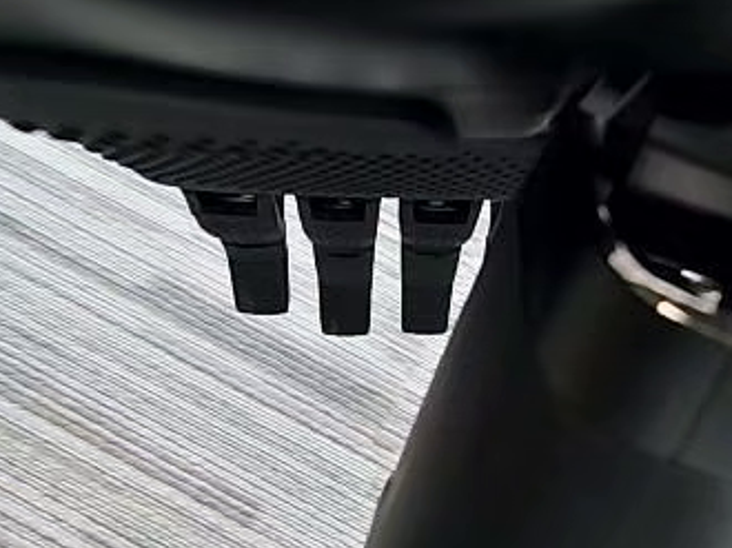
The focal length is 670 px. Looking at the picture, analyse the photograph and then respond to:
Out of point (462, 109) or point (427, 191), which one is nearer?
point (462, 109)

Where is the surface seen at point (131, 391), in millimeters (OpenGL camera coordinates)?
(-213, -109, -625)

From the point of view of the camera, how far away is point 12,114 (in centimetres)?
6.6

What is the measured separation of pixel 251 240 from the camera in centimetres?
14.5

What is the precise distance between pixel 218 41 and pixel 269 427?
59.6 cm

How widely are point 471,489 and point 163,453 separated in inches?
23.07

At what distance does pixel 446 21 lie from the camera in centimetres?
5.0

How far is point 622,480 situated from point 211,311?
0.63m

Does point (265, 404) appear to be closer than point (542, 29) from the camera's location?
No

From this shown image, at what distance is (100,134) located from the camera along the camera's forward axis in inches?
2.72

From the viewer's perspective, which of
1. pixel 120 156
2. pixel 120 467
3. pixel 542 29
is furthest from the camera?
pixel 120 467

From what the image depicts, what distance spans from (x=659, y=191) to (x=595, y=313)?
1.2 centimetres

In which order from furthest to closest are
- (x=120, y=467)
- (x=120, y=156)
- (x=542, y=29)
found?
(x=120, y=467)
(x=120, y=156)
(x=542, y=29)

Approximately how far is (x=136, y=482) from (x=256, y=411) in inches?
4.64

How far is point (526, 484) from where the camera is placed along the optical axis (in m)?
0.07

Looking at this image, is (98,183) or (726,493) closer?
(726,493)

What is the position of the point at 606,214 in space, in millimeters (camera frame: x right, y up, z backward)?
(22, 5, -60)

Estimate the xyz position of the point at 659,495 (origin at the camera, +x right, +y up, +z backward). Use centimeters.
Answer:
(2.8, -2.1, -6.0)

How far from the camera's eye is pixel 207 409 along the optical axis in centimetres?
62.5

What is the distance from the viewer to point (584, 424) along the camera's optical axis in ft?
0.20

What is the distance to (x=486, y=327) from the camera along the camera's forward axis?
0.224 feet

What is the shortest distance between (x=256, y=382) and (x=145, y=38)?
0.60 m

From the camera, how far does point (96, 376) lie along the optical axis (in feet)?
2.06
